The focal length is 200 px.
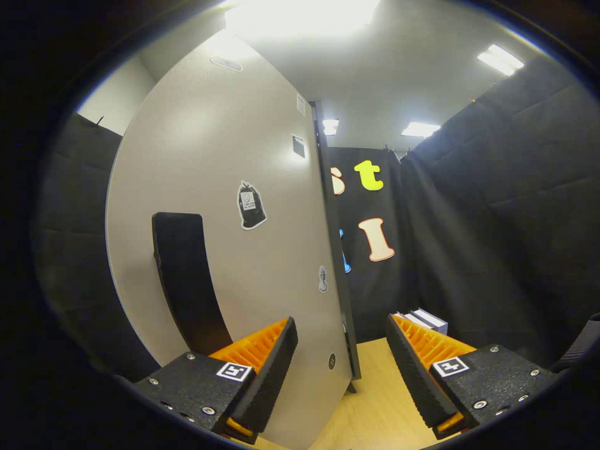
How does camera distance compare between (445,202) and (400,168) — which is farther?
(400,168)

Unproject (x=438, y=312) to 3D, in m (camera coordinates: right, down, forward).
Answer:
(0.777, 0.589, 0.885)

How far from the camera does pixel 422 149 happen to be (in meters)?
1.138

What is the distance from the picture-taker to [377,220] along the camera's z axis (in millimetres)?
1322

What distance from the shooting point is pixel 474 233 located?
71.1cm

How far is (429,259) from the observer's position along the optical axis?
40.58 inches

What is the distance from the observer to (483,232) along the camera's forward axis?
652 mm

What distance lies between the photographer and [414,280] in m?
1.144

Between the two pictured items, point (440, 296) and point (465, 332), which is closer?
point (465, 332)

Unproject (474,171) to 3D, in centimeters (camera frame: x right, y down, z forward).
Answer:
(79.7, -31.0, 67.1)

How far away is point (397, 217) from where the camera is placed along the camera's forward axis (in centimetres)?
132.3

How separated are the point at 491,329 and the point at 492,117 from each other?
3.695 feet

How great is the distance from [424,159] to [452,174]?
0.342 metres

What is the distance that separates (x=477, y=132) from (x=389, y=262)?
104.1 cm

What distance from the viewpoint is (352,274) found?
121.4 cm

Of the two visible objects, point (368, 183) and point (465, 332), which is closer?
point (465, 332)

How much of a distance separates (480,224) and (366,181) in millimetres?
911

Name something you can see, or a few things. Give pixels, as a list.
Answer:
- dark handle (187, 281)
- wooden desk (374, 400)
- cabinet door (218, 206)
